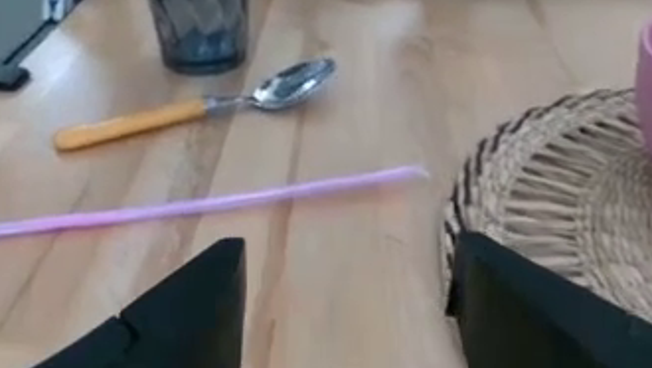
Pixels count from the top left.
**Question:** Of the point at 554,74 and the point at 309,333, is the latter farther from the camera? Yes or no?
**Answer:** No.

**Question:** Of the point at 471,283 and the point at 354,260, is the latter farther from the camera? Yes or no?
**Answer:** Yes.

**Question:** Of the point at 471,256 and the point at 251,274, is the latter farther from the camera? Yes or no?
**Answer:** Yes.

**Question:** Please give distance of the point at 309,333 from the point at 354,260. No need to be exact. Say it as you would aloud.
**Answer:** Fifty millimetres.

**Question:** i need the depth for the point at 526,230
No need to be exact. Say it as you would aloud.
**Answer:** Three hundred twenty-nine millimetres.

**Question:** Could you tell me how far apart the point at 251,274 and the point at 554,74 really are? No need to be exact. Say it as you would aloud.
**Answer:** Two hundred ninety-three millimetres.

